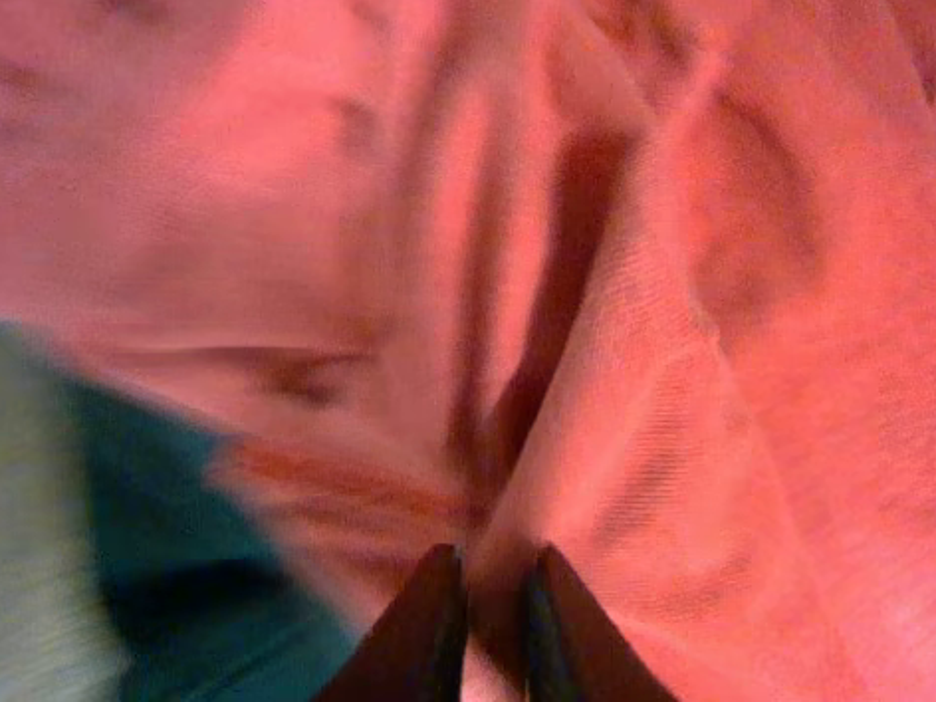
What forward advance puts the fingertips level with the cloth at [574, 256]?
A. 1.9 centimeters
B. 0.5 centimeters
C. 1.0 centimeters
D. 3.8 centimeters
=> D
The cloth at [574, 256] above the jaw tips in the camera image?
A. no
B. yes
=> B
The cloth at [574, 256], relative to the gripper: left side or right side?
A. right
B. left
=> A
